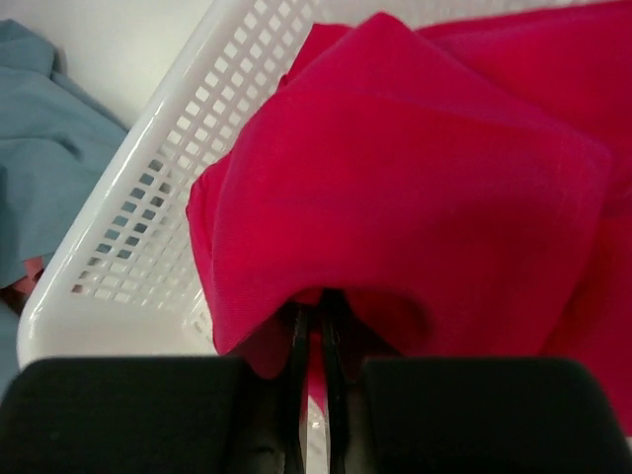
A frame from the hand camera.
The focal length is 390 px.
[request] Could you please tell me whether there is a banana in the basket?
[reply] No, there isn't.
[request] Please identify which of the point at (x=573, y=86) and the point at (x=497, y=169) is nearest the camera.
[reply] The point at (x=497, y=169)
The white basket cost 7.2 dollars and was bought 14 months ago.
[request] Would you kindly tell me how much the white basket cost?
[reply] 7.2 dollars.
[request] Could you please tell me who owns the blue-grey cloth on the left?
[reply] I can't tell from the photo.
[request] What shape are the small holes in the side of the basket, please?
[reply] Roughly square.
[request] Who's closer to the camera, the white basket seen at (x=128, y=226) or the red t-shirt seen at (x=415, y=167)?
[reply] The red t-shirt
